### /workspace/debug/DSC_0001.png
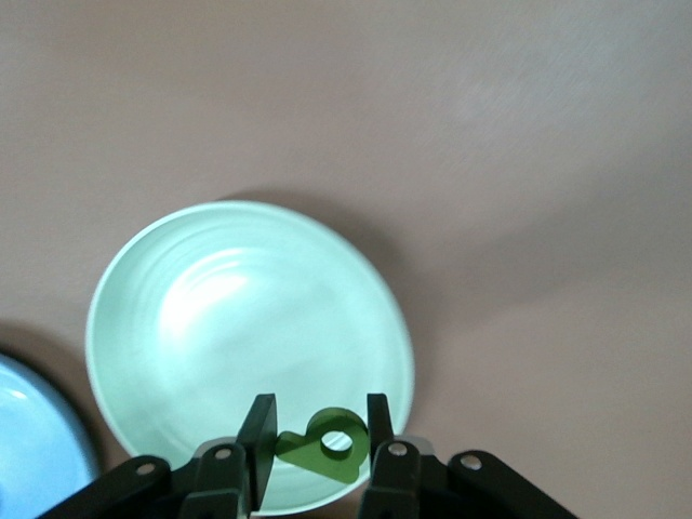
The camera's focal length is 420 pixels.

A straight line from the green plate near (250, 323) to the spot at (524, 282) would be 16.8 cm long.
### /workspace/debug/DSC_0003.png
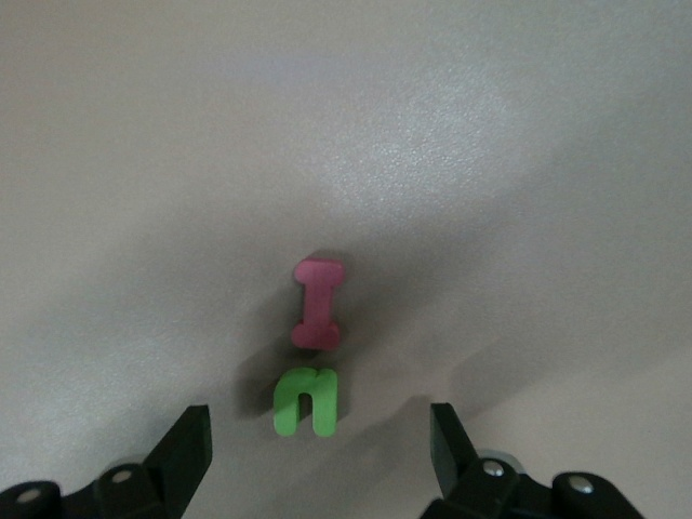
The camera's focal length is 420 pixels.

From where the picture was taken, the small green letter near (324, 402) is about 15.4 cm away.
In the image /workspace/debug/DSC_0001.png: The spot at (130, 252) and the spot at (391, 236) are 15.1 cm apart.
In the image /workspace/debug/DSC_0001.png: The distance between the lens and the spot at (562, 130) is 22.3 cm.
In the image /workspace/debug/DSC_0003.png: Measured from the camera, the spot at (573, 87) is 14.6 cm away.
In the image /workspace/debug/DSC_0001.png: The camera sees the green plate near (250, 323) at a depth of 26.4 cm.
